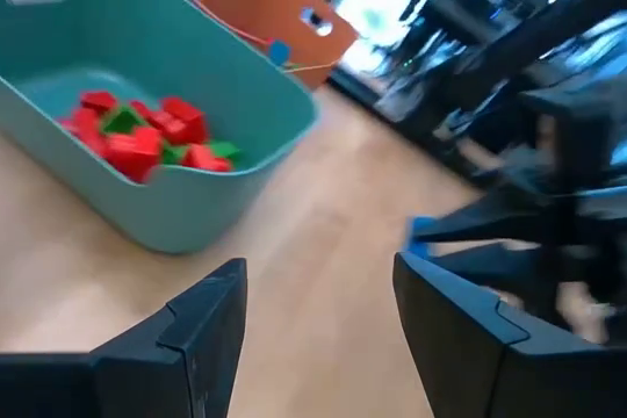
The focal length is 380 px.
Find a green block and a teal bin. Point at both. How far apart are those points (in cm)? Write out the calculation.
Green block: at (121, 121), depth: about 32.5 cm
Teal bin: at (144, 50), depth: about 40.5 cm
Difference across the image: about 9.7 cm
Depth difference = 40.5 - 32.5 = 8.0 cm
Distance = sqrt(difference across the image^2 + depth difference^2) = sqrt(9.7^2 + 8.0^2) = 12.6 cm
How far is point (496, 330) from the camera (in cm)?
6.2
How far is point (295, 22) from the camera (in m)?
0.60
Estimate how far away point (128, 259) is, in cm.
29.7
